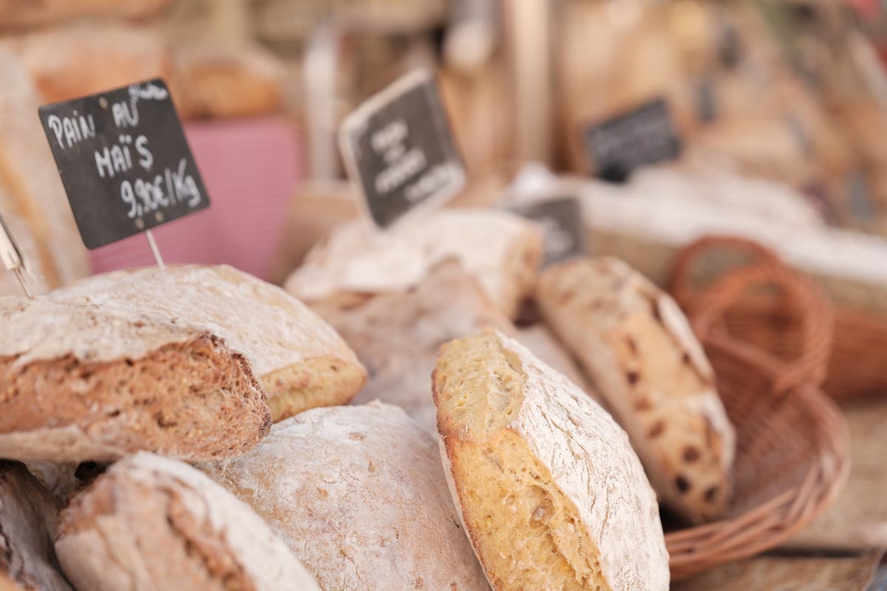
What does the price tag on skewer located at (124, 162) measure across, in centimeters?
9.5
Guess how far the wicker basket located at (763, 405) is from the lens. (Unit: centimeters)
117.5
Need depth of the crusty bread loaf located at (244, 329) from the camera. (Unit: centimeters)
83.0
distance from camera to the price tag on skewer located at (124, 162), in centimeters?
88.2
